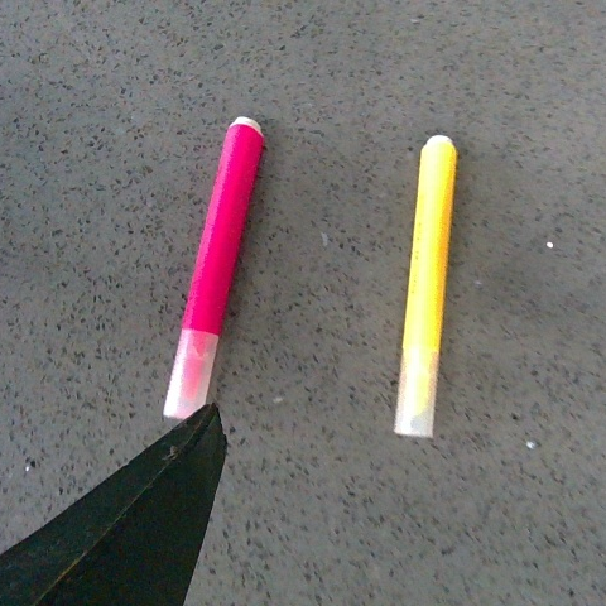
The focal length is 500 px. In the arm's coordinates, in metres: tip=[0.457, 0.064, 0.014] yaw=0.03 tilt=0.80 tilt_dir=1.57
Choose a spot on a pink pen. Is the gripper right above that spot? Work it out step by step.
Pink pen: at (203, 318)
Spot straight below the gripper: (389, 435)
Offset right in the image ≈ -0.076 m
Offset up in the image ≈ 0.044 m
Image right, in the arm's axes = (cos(yaw), sin(yaw)) = (cos(0.03), sin(0.03)) = (1.000, 0.030)
Image up, in the arm's axes = (-sin(yaw), cos(yaw)) = (-0.030, 1.000)
Move = offset right · image right + offset up · image up = -0.076 · (1.000, 0.030) + 0.044 · (-0.030, 1.000) = (-0.077, 0.042) m
Goal = tip + move = (0.457, 0.064) + (-0.077, 0.042) = (0.380, 0.106) m
Length of the move = √((-0.077)² + 0.042²) = 0.088 m
Lined up (within 0.02 m)? 0.088 ≥ 0.02, so no
